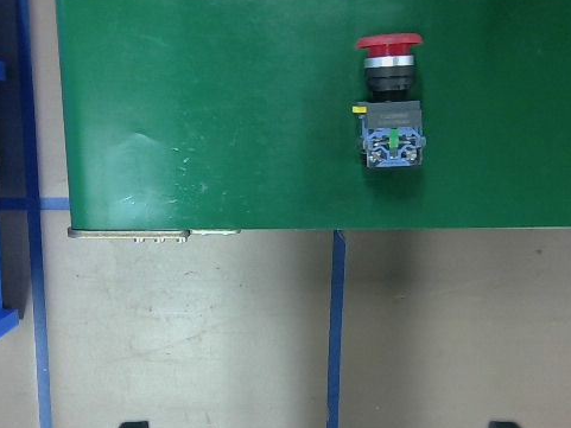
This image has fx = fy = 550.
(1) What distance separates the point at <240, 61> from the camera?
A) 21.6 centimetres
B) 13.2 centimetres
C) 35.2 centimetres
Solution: C
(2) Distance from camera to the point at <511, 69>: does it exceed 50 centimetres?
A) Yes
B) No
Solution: B
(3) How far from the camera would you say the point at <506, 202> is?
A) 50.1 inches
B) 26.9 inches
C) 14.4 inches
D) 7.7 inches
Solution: C
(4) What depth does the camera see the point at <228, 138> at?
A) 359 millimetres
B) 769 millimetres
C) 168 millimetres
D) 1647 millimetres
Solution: A
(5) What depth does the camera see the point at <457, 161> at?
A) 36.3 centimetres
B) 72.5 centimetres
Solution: A
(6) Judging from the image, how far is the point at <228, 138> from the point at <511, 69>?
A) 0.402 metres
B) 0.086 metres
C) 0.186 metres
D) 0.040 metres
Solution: C
